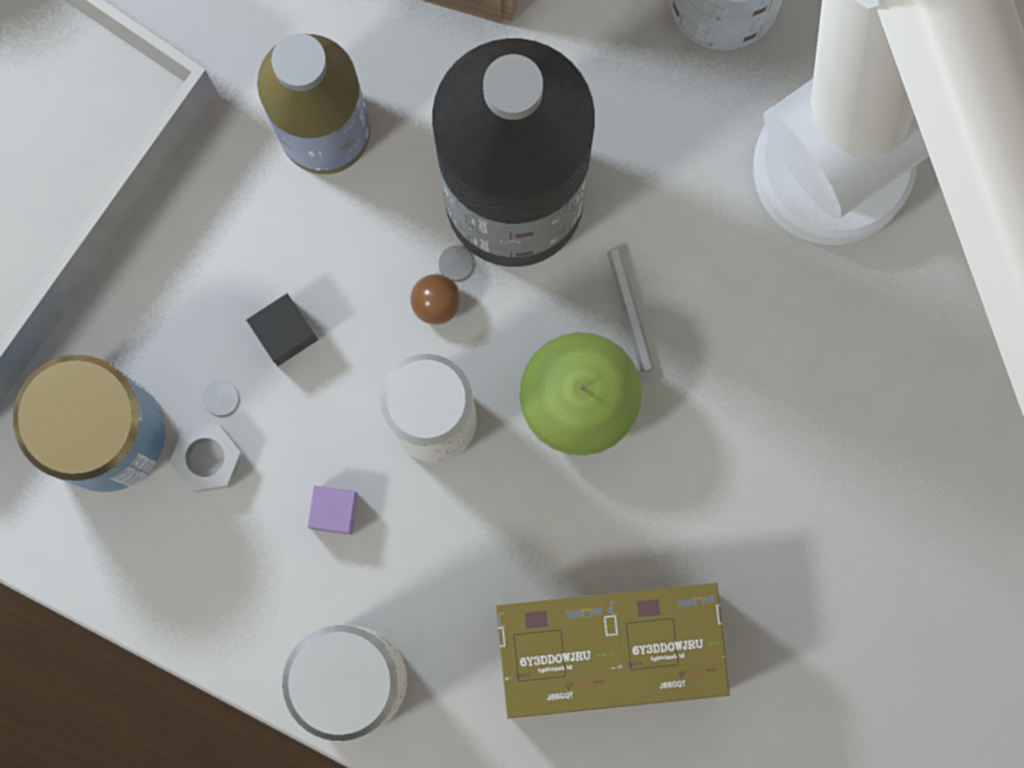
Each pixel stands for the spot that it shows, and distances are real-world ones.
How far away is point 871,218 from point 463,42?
0.927ft

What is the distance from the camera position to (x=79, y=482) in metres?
1.40

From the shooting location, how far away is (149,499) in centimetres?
149.4

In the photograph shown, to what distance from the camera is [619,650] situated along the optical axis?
55.55 inches

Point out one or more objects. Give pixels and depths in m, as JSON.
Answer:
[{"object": "coin", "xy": [456, 263], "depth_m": 1.507}, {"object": "bottle", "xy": [314, 103], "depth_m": 1.368}]

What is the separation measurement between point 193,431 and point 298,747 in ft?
2.43

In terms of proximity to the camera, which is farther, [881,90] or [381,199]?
[381,199]

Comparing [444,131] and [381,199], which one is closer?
[444,131]

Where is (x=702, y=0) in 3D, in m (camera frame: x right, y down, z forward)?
(0.114, -0.229, 1.427)

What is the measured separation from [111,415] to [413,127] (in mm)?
281

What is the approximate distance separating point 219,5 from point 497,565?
0.40 m

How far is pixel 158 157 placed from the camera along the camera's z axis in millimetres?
1480

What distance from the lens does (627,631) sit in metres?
1.41

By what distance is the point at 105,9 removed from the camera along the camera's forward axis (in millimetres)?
1457

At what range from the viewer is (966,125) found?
1057 millimetres

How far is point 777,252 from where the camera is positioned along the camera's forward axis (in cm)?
150.9

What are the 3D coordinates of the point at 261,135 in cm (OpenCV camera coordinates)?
(-15.9, -15.8, 151.9)

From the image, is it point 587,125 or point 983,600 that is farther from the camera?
point 983,600
